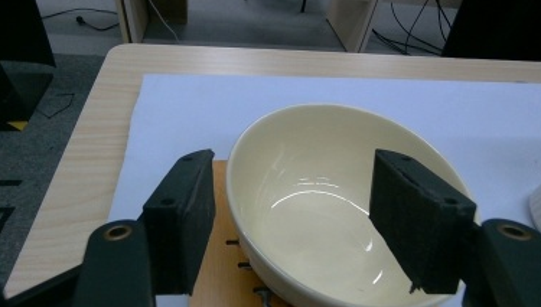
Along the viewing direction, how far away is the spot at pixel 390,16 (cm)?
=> About 222.5 cm.
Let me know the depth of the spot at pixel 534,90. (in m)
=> About 0.386 m.
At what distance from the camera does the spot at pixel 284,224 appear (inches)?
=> About 7.6 in.
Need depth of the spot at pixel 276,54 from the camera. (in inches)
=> About 16.1 in.
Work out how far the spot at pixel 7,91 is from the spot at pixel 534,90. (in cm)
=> About 155.5 cm.
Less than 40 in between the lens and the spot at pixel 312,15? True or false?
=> False.
